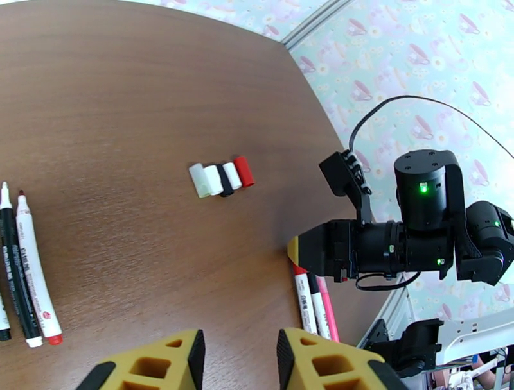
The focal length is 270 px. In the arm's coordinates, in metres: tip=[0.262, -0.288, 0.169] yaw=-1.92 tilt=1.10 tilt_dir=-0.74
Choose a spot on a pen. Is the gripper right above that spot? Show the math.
Pen: pixel (45, 313)
Going straight down, the gripper lands at: (135, 327)
Error right in the image ≈ -0.082 m
Error up in the image ≈ -0.005 m, after correcting for the viewing angle (in raw pixels, the point is above the landing spot)
Image right, in the arm's axes = (cos(yaw), sin(yaw)) = (cos(-1.92), sin(-1.92)) = (-0.342, -0.940)
Image up, in the arm's axes = (-sin(yaw), cos(yaw)) = (0.940, -0.342)
Move = error right * image right + error up * image up = -0.082 * (-0.342, -0.940) + (-0.005) * (0.940, -0.342) = (0.023, 0.079) m
Goal = tip + move = (0.262, -0.288) + (0.023, 0.079) = (0.285, -0.209) m
Length of the move = sqrt(0.023^2 + 0.079^2) = 0.082 m
Lined up (within 0.02 m)? 0.082 >= 0.02, so no
